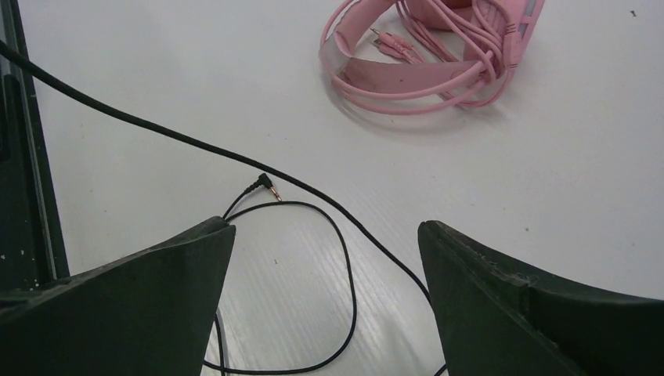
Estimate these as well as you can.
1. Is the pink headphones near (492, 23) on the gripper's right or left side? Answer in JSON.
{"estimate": "right"}
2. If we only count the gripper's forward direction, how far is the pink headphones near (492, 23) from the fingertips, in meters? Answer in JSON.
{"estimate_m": 0.194}
